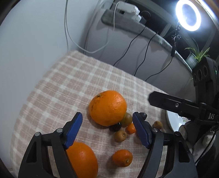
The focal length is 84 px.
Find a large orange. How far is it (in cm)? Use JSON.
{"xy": [108, 107], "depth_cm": 12.9}
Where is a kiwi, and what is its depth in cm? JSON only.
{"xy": [126, 119], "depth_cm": 16.8}
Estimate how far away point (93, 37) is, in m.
0.38
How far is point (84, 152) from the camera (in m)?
0.09
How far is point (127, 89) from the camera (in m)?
0.25
